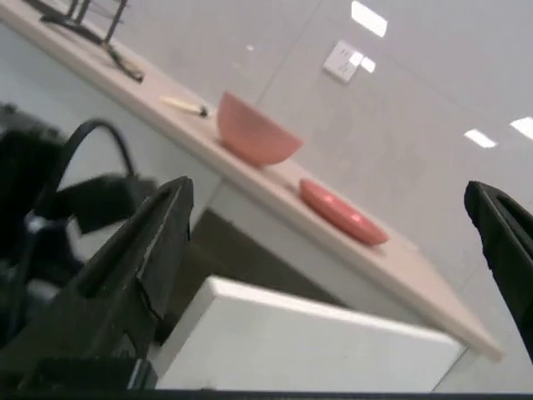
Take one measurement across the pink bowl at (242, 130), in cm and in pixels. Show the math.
True size ≈ 12.2 cm
Opposite edges: (218, 114), (285, 159)
Size in pixels = √((285 - 218)² + (159 - 114)²) = 81 px
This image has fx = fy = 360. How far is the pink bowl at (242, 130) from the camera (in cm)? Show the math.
Distance from the camera = focal length × true size / size in pixels = 360 × 12.2 / 81 = 54.2 cm
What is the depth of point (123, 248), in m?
0.09
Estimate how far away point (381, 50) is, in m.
1.01
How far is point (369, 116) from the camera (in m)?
1.03
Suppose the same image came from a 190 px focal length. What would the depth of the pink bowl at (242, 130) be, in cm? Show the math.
Distance from the camera = focal length × true size / size in pixels = 190 × 12.2 / 81 = 28.6 cm
